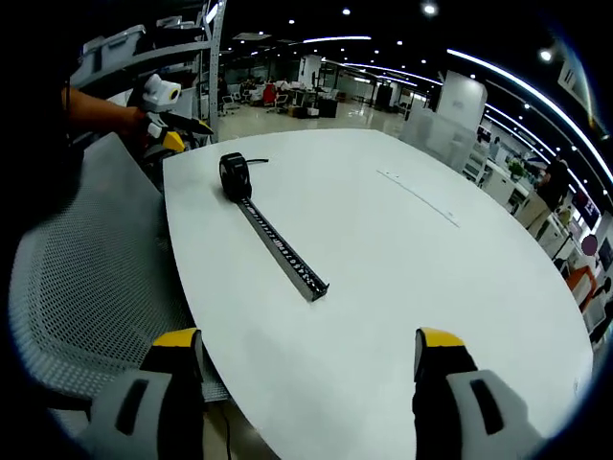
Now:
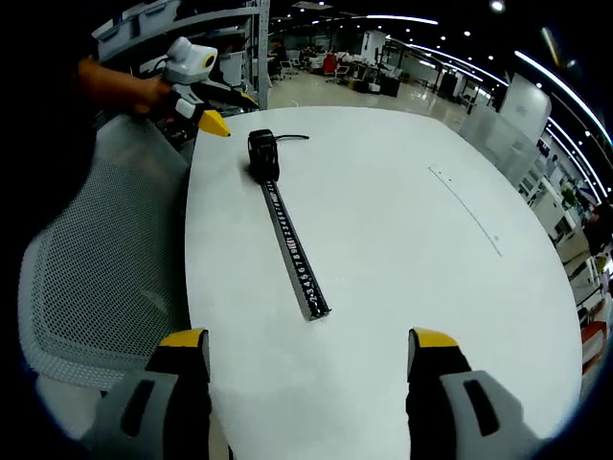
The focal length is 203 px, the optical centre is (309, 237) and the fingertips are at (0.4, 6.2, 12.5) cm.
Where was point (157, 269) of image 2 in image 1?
[150, 282]
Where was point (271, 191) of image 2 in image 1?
[247, 206]
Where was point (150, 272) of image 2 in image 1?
[144, 284]
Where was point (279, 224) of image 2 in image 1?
[262, 231]
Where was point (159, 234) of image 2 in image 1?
[148, 251]
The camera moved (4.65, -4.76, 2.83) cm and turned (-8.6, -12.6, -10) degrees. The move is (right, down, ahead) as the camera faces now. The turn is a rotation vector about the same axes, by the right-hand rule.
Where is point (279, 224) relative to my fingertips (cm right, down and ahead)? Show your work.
In image 1: (262, 231)
Lens distortion: small
With the camera's turn undone = (262, 231) rotated by (8.6, 12.6, 10) degrees = (311, 197)
Shift in x = 311 - 279 = 32 px
Pixels from centre = 311 - 309 = 2 px
Depth = (focal length * move right - pixels from centre * move ahead) / shift = (203 * 4.65 - 2 * 2.83) / 32 = (943.95 - 5.66) / 32 = 938.29 / 32 = 29.3 cm
Right of the camera = (x - centre x) * depth / focal length = (279 - 309) * 29.3 / 203 = -4.3 cm
Down from the camera = (y - centre y) * depth / focal length = (224 - 237) * 29.3 / 203 = -1.9 cm
Offset = (right, down, depth) - fingertips = (-4.3, -1.9, 29.3) - (0.4, 6.2, 12.5) = (-4.7, -8.1, 16.8) cm
Between the fingers? no
